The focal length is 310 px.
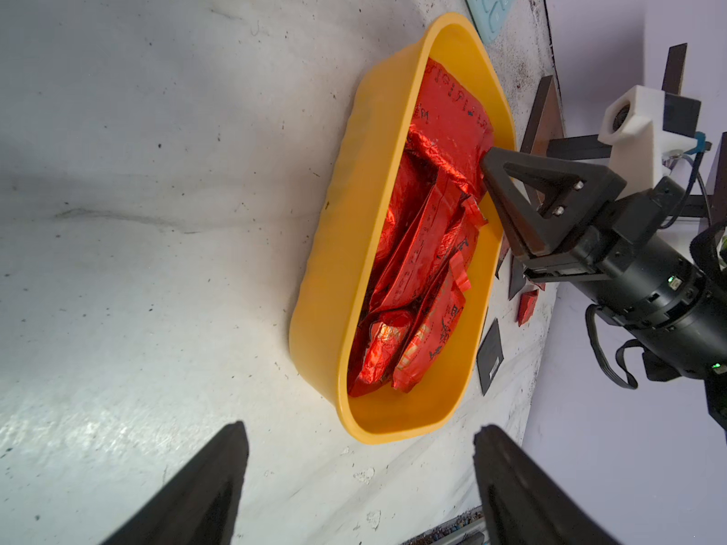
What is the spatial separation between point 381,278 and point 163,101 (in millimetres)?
143

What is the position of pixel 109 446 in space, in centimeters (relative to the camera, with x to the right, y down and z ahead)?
(-11.4, 7.3, 13.9)

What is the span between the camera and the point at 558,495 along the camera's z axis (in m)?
0.070

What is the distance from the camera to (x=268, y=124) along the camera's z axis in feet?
0.562

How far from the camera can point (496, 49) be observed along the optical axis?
36.0 centimetres

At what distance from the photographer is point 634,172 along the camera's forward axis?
8.39 inches

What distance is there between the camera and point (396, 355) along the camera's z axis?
222 millimetres

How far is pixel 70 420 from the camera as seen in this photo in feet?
0.420

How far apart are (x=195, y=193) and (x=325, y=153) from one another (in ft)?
0.283

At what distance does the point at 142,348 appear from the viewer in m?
0.143

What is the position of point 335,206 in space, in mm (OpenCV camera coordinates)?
(-18, -38, 189)

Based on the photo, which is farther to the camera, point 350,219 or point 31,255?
point 350,219

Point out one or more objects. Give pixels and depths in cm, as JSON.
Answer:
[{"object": "yellow storage box", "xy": [361, 189], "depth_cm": 17.0}]

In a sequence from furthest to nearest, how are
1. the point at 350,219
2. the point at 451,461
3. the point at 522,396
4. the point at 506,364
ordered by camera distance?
1. the point at 522,396
2. the point at 506,364
3. the point at 451,461
4. the point at 350,219

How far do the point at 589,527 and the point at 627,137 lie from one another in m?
0.263

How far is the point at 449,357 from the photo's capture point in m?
0.271

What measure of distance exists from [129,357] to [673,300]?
30.6 cm

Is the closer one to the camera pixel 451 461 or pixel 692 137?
pixel 692 137
